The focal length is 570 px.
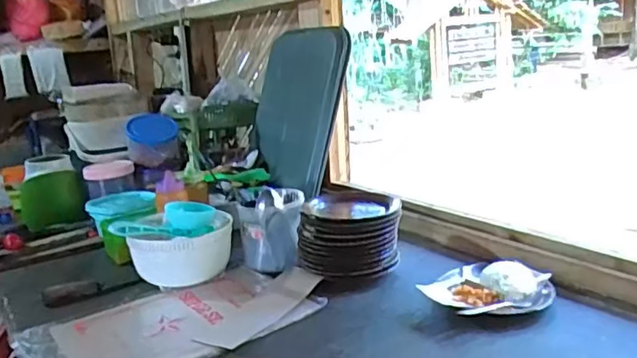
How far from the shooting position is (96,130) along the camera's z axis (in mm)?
1644

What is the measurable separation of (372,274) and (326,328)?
0.637ft

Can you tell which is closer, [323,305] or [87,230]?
[323,305]

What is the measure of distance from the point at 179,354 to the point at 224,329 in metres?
0.091

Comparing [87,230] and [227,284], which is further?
[87,230]

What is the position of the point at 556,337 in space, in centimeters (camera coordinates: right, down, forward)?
(34.8, 23.2, 84.0)

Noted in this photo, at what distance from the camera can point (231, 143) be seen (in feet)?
7.149

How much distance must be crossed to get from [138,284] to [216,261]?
0.170 m

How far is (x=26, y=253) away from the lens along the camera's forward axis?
4.407ft

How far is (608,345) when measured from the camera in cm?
81.0

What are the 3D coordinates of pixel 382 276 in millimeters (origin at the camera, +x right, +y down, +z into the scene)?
(122, 185, 1094)

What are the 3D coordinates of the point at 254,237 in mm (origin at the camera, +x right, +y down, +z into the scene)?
(-129, 119, 1163)

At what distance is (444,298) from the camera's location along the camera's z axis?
0.936m

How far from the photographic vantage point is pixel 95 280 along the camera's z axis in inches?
45.96

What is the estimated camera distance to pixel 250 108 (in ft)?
5.718

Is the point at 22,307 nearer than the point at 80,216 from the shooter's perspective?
Yes

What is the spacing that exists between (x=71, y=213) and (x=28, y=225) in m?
0.116

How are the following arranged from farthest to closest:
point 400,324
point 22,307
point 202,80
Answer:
point 202,80, point 22,307, point 400,324

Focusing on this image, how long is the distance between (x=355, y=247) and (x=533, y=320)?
31.8cm

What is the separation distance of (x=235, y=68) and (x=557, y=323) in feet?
4.965

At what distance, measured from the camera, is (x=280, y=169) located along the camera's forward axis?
153.4 centimetres

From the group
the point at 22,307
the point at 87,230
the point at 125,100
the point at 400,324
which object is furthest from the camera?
the point at 125,100

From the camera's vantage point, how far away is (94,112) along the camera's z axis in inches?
64.72
